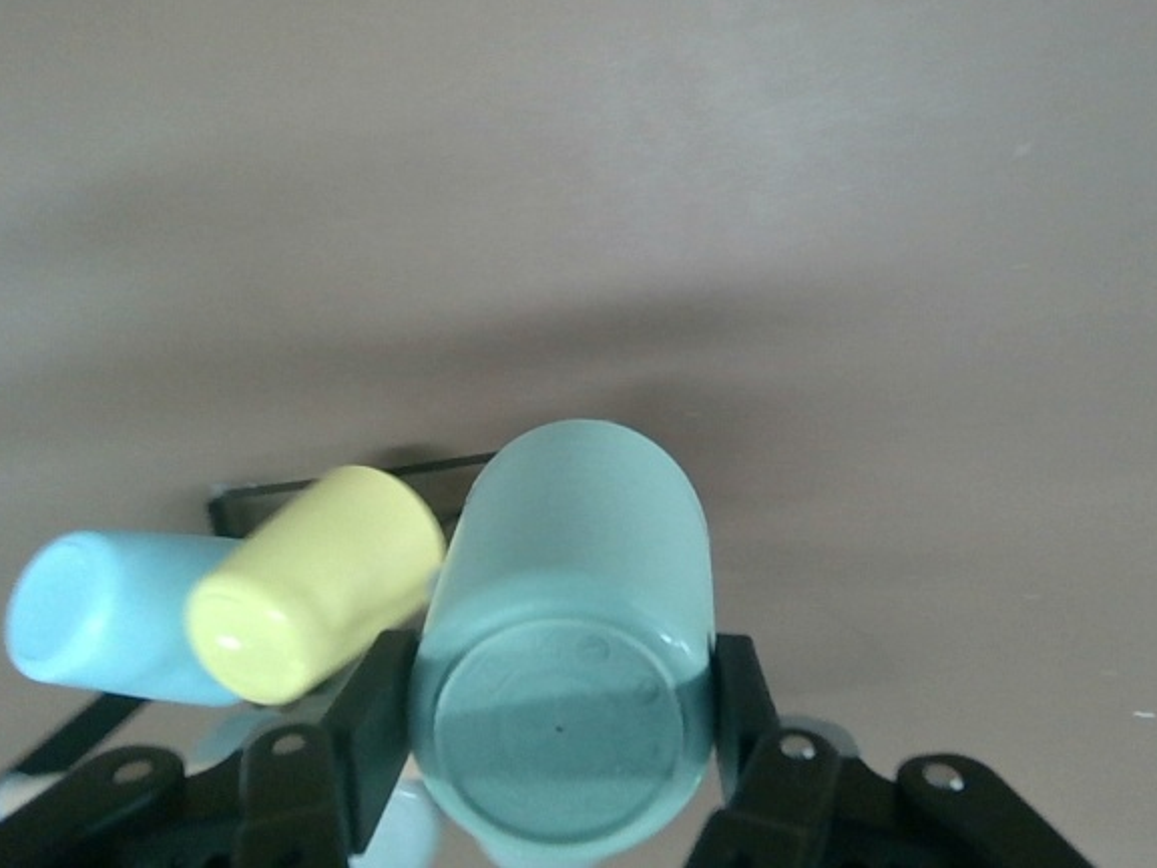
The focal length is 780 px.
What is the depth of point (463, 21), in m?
0.380
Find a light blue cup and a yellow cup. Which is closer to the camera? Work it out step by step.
Light blue cup: pixel (561, 682), depth ~ 14.1 cm
Yellow cup: pixel (342, 565), depth ~ 30.1 cm
Compare the depths: 14.1 < 30.1
Closer to the camera: light blue cup
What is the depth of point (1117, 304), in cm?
38.8
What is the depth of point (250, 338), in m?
0.425
